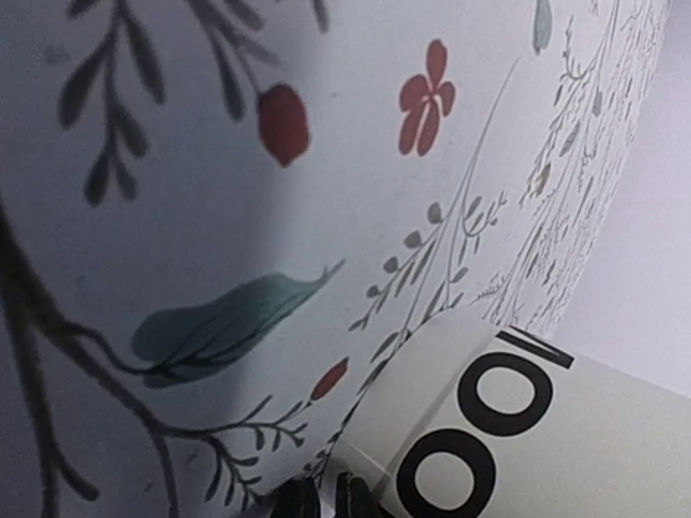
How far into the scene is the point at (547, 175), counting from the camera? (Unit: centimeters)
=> 15.1 cm
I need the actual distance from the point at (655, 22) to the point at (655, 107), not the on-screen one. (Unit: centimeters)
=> 14.6 cm
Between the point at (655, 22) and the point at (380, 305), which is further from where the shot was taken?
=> the point at (655, 22)
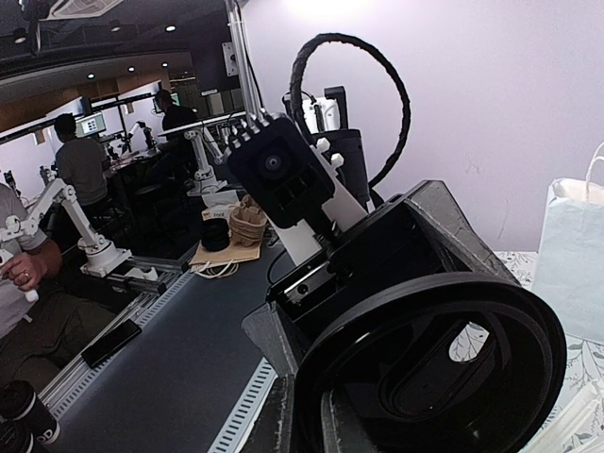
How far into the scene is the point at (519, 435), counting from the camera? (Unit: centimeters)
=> 7.9 cm
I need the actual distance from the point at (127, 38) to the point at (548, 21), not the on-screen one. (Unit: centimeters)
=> 476.4 cm
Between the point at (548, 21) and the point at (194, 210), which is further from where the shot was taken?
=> the point at (194, 210)
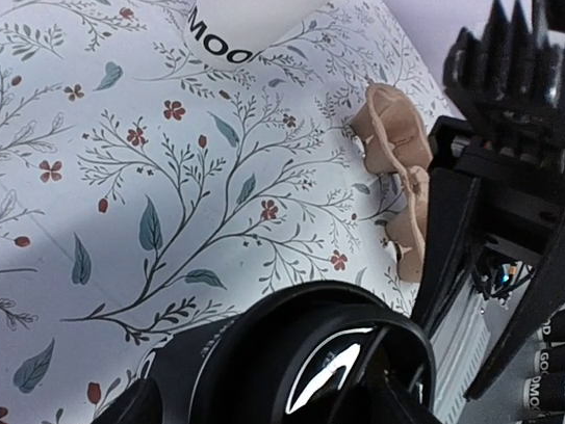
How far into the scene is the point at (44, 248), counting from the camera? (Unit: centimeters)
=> 15.1 cm
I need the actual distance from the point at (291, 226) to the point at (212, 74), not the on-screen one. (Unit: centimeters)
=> 13.1 cm
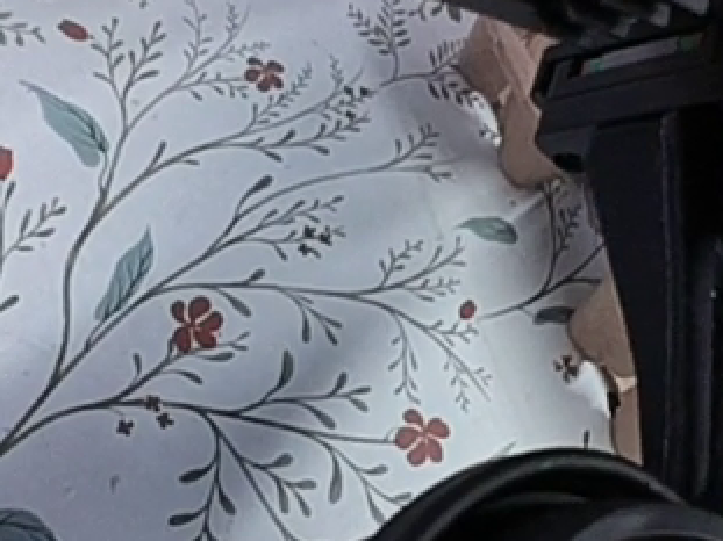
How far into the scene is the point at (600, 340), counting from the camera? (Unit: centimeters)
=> 27.1 cm
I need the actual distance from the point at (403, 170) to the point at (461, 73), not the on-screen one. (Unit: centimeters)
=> 5.9 cm
